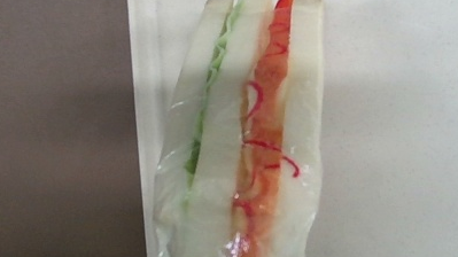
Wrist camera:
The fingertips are 0.08 meters off the table.
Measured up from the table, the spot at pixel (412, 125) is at 0.00 meters.
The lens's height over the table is 0.22 meters.
